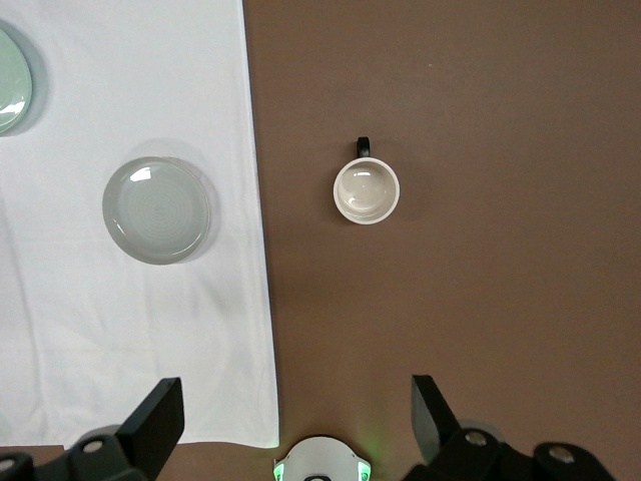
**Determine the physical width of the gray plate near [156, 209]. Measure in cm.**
approx. 18.4 centimeters

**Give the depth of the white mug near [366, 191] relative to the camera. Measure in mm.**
approx. 632 millimeters

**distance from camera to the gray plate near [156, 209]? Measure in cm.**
approx. 65.8 centimeters

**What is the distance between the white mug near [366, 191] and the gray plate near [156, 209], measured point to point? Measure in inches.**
approx. 14.0 inches

